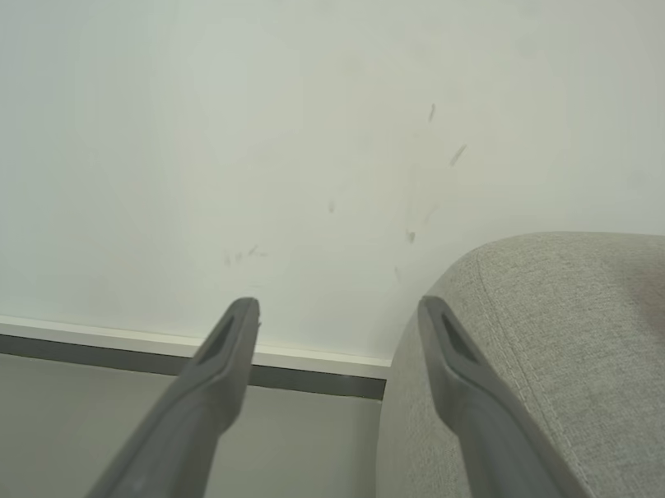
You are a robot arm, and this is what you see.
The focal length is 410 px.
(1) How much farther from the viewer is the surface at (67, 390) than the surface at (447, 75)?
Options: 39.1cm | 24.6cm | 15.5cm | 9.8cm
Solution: 15.5cm
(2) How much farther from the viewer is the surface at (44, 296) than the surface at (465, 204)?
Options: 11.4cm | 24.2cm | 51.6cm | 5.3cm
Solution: 11.4cm
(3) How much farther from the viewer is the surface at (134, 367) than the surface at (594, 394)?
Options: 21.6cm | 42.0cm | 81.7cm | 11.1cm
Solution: 42.0cm
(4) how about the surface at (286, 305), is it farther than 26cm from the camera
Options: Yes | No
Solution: Yes
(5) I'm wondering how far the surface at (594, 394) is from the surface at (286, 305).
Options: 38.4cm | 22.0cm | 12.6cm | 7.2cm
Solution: 38.4cm
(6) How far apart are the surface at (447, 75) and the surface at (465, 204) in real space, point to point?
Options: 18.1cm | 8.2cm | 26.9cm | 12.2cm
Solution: 12.2cm
